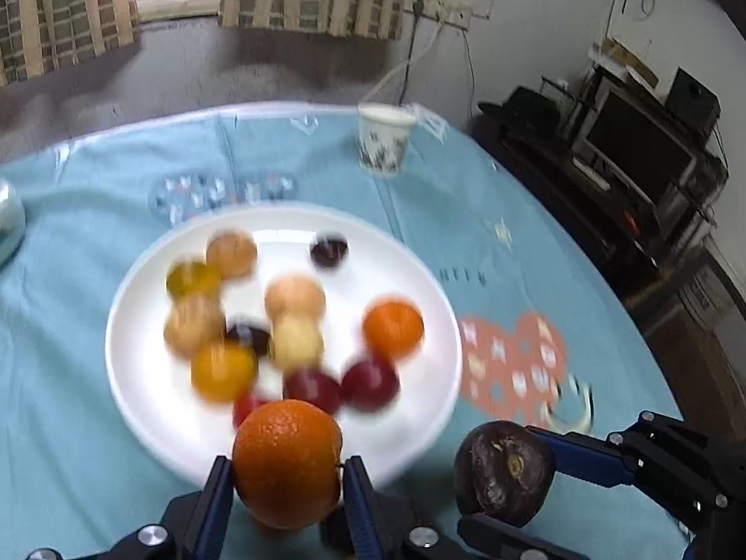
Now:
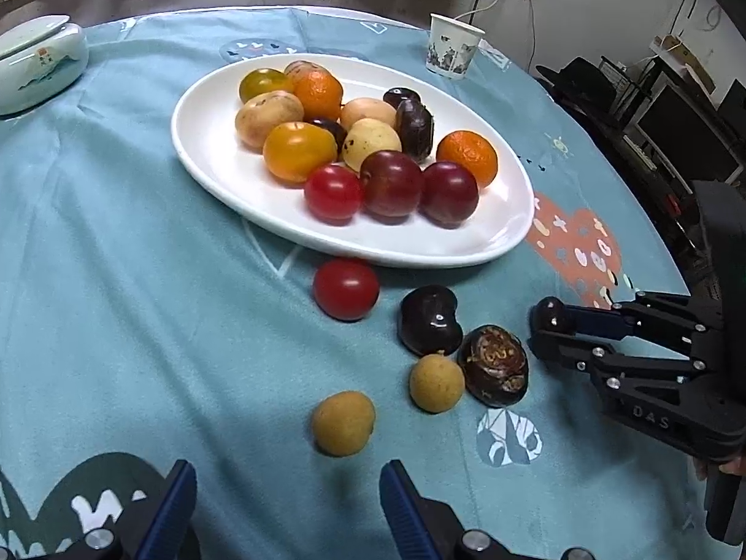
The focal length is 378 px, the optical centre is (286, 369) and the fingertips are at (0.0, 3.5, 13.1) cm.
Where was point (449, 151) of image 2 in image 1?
[372, 331]
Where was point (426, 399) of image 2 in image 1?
out of view
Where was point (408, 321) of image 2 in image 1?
[330, 534]
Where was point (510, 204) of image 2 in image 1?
[439, 366]
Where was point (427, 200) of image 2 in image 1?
[349, 402]
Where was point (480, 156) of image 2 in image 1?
[403, 330]
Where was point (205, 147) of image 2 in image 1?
[139, 369]
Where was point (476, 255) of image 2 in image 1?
[401, 453]
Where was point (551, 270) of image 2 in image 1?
[485, 417]
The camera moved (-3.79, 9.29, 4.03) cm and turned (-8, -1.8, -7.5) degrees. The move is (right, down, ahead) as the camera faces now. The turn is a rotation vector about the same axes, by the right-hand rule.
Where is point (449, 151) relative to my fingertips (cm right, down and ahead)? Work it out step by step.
Same point in image 1: (372, 331)
Lens distortion: too large to triangulate
Estimated depth ≈ 20.6 cm
Right of the camera ≈ 11.0 cm
Down from the camera ≈ -14.6 cm
From the fingertips = (right, down, depth) - fingertips = (11.0, -14.6, 20.6) - (0.0, 3.5, 13.1) = (11.0, -18.1, 7.5) cm
If I closed now, would that point be between the fingertips? no
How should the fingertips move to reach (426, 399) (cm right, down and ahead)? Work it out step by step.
Same point in image 1: out of view, so can't triangulate
Estimated depth ≈ 16.1 cm
Right of the camera ≈ 6.3 cm
Down from the camera ≈ 1.4 cm
From the fingertips = (right, down, depth) - fingertips = (6.3, 1.4, 16.1) - (0.0, 3.5, 13.1) = (6.3, -2.1, 3.0) cm
If I closed now, would that point be between the fingertips? no
